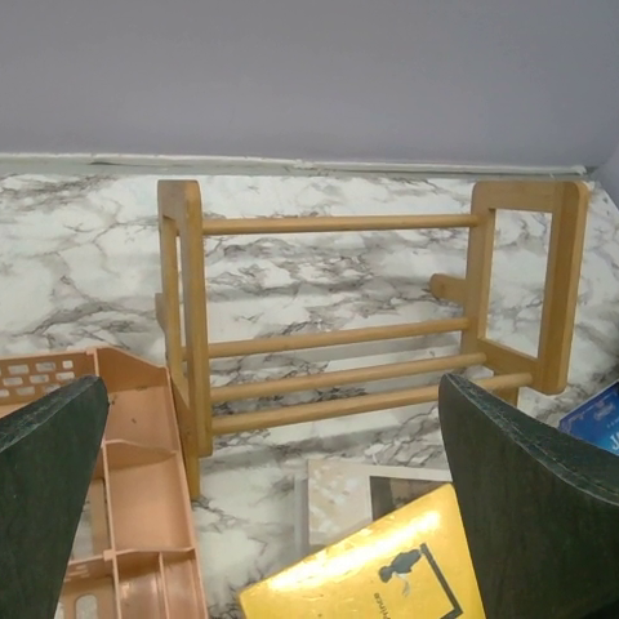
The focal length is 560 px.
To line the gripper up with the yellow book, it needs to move 9 centimeters to the right.
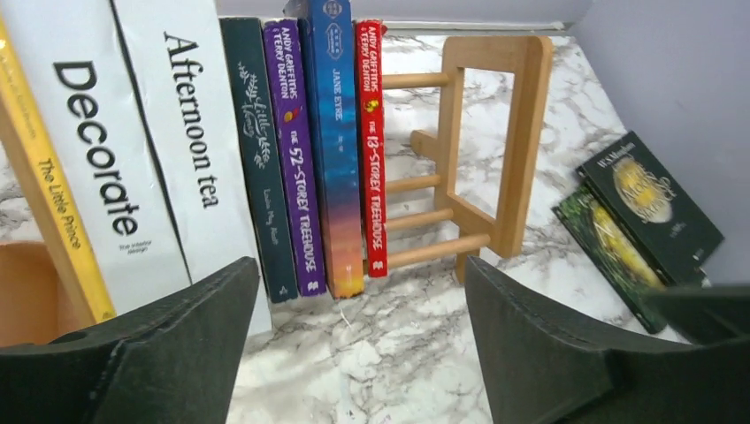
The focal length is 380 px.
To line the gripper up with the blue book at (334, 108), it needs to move 2 centimeters to the left.
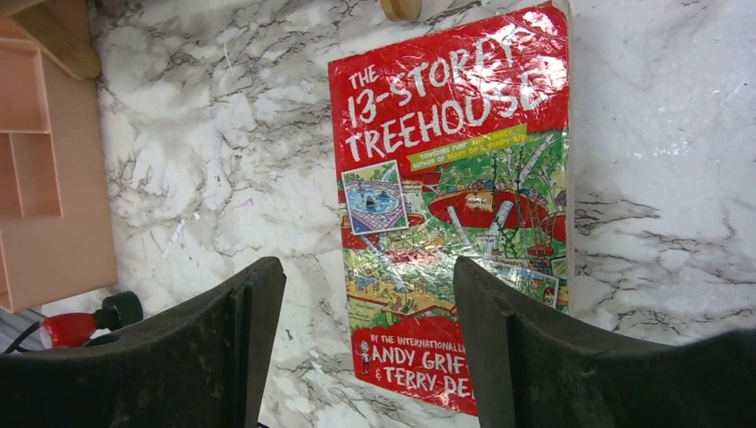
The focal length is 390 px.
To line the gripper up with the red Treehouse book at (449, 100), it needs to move 4 centimeters to the right.
